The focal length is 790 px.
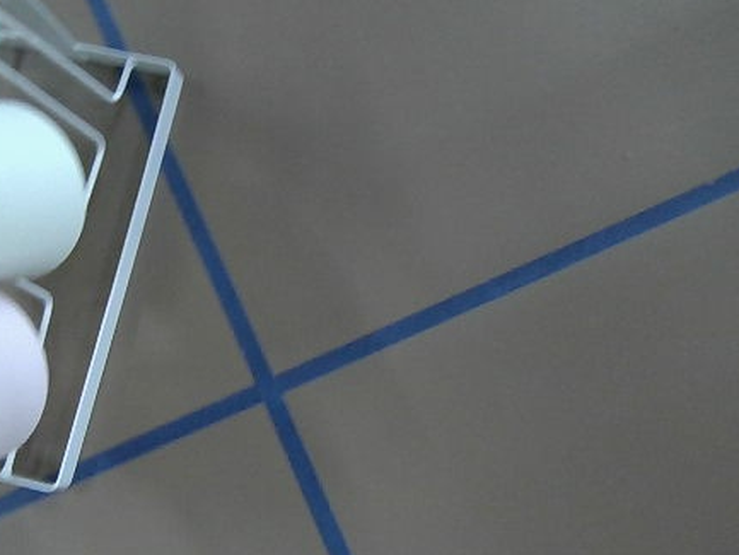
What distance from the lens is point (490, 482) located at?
366 mm

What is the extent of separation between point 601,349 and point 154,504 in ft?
0.74

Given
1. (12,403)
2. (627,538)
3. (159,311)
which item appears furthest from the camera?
(159,311)

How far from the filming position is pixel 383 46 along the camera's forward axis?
1.356 feet

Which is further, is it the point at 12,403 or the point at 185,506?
the point at 185,506

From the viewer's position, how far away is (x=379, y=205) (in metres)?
0.40

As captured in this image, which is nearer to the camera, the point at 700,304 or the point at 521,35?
the point at 700,304

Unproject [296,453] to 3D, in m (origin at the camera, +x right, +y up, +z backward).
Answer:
(-0.035, -0.084, -0.375)

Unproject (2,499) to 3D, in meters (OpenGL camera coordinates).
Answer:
(-0.181, -0.110, -0.379)

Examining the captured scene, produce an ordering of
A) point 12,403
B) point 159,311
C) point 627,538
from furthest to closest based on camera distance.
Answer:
1. point 159,311
2. point 627,538
3. point 12,403

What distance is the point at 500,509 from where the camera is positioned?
364mm

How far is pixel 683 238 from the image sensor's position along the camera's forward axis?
38.4 cm

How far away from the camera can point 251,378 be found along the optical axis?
384mm

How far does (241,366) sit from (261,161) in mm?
105

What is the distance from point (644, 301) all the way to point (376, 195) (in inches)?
5.39

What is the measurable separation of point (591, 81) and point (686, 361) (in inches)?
5.64

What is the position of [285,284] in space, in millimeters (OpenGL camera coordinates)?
(-41, -3, -392)

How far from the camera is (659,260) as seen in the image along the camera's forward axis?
0.38 meters

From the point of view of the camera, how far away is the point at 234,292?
0.39 metres

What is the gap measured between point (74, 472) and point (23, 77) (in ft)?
0.69

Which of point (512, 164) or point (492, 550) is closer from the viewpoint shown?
point (492, 550)

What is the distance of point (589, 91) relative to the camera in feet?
1.32
